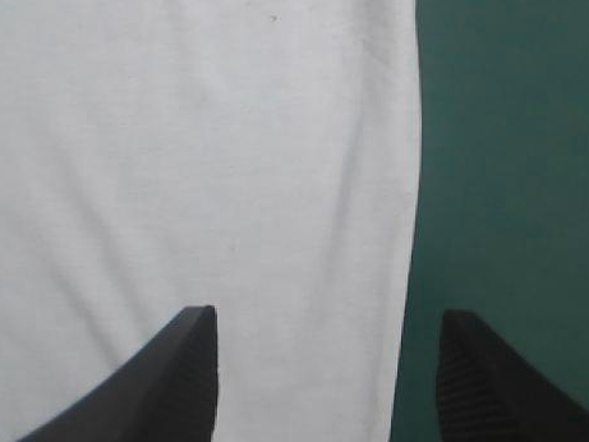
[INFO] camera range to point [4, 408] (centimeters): 34.0
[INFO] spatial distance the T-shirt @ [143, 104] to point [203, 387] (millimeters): 249
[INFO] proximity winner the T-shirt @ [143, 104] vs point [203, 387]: point [203, 387]
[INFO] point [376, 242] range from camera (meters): 0.315
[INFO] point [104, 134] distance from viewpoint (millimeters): 337
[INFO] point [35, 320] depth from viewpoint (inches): 13.2
